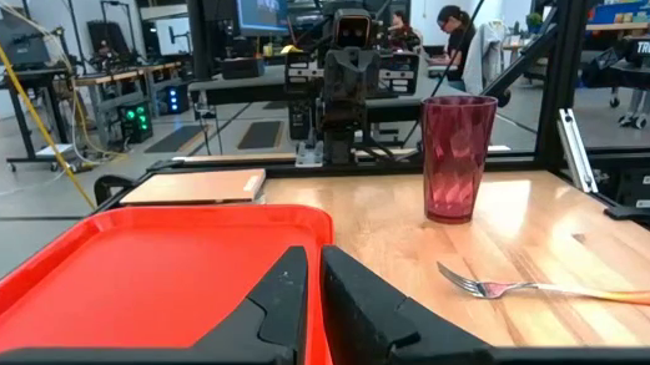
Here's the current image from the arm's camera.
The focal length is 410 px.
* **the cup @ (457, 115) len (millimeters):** 167
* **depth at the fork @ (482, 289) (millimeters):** 402
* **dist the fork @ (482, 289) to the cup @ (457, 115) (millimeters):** 219
